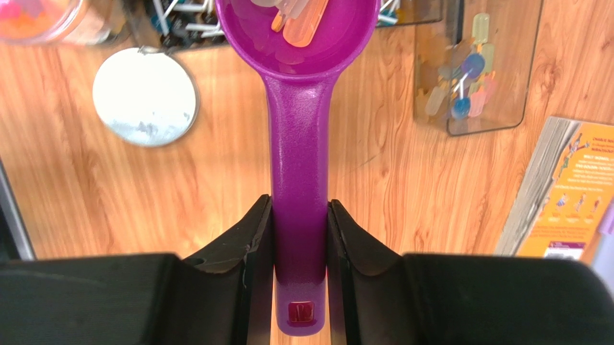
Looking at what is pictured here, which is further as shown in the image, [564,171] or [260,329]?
[564,171]

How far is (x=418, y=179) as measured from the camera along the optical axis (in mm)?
356

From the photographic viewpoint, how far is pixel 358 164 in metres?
0.337

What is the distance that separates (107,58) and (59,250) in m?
0.204

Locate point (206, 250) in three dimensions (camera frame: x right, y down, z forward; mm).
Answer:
(-27, 22, 87)

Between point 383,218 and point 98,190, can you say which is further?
point 383,218

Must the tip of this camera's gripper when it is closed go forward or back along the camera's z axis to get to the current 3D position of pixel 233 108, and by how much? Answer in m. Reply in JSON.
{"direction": "forward", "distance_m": 0.147}

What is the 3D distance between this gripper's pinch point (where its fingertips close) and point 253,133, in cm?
17.4

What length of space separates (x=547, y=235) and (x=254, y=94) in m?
0.406

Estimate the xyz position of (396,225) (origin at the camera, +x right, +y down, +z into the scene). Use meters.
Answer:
(0.113, 0.066, 0.373)

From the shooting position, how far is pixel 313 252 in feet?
0.387

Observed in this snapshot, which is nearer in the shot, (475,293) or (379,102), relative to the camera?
(475,293)

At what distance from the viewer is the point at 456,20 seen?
11.30 inches

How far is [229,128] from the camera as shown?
0.991 feet

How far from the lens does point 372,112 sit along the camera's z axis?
0.321 m

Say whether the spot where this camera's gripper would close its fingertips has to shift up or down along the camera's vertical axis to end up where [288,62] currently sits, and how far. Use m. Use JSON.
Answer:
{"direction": "up", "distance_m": 0.052}

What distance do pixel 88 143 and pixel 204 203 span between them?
0.119 meters

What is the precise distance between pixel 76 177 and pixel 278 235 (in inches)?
10.72

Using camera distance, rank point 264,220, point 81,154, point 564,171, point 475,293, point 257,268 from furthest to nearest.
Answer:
point 564,171 > point 81,154 > point 264,220 > point 257,268 > point 475,293

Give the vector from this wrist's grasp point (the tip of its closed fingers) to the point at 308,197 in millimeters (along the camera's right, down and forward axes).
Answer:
(2, -8, -37)

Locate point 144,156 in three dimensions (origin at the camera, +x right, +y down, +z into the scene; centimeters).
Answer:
(-15.3, -1.5, 29.8)

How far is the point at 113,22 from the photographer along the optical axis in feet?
0.779

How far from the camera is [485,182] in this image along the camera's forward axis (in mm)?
374

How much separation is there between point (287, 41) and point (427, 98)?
24.5 centimetres

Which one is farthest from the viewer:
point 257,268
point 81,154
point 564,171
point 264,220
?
point 564,171

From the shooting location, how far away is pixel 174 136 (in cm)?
28.5

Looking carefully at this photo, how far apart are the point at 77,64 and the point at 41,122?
0.063 metres
